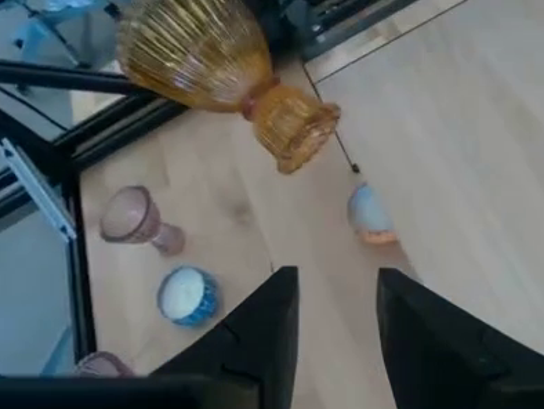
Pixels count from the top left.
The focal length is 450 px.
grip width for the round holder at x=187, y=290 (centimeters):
7
